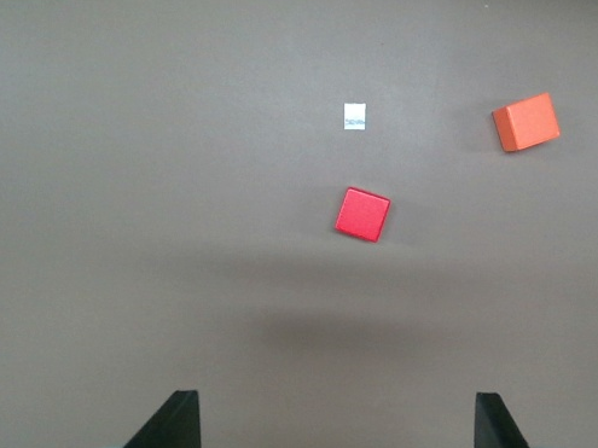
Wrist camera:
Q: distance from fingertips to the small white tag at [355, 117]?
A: About 413 millimeters
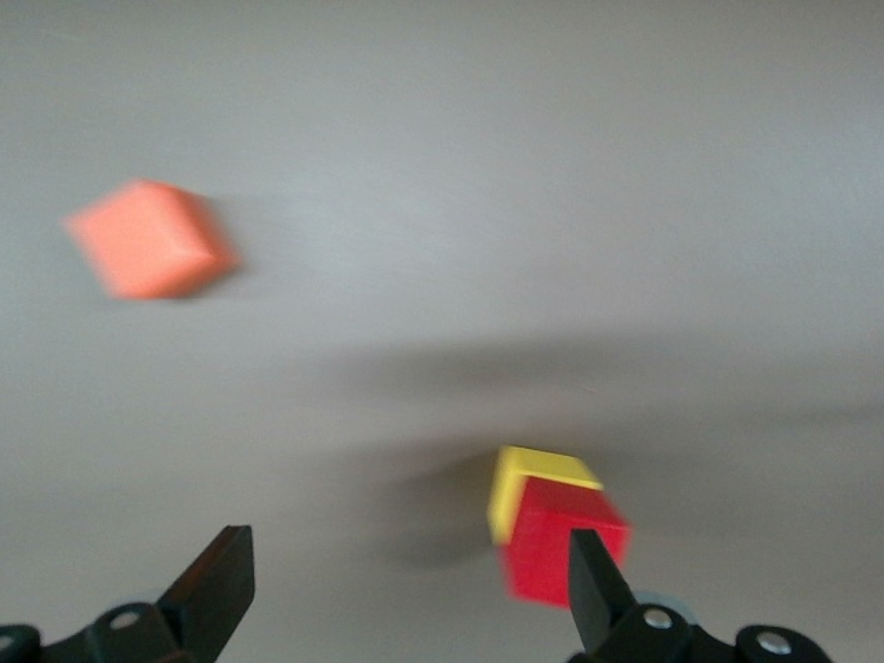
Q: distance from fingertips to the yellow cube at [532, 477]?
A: About 171 millimeters
